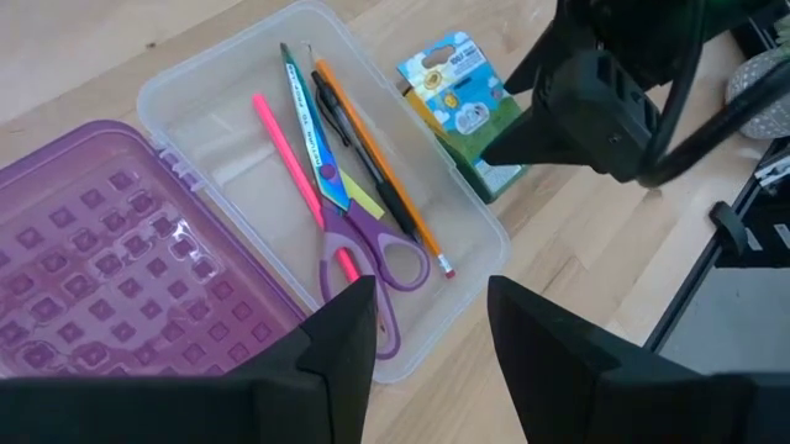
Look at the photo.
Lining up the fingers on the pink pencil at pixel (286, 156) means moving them 3.2 inches left and 0.4 inches up.
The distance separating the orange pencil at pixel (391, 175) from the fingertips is 7.1 inches.
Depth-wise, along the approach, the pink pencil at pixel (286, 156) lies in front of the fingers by 6.2 inches.
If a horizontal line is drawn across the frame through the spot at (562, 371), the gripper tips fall above it.
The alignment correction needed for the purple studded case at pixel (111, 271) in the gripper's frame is 6.6 inches left and 1.7 inches down.
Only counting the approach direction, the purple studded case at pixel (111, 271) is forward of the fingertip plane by 3.9 inches.
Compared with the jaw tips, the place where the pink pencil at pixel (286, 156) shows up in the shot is higher.
